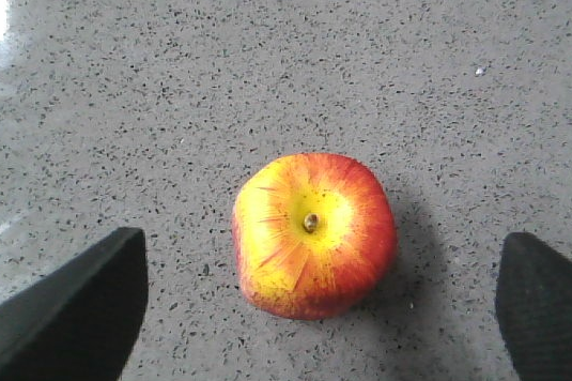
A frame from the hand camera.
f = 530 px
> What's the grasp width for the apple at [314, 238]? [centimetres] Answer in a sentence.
The apple at [314, 238] has a width of 6.4 centimetres.
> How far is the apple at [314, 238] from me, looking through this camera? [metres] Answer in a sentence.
From the lens, the apple at [314, 238] is about 0.208 metres away.
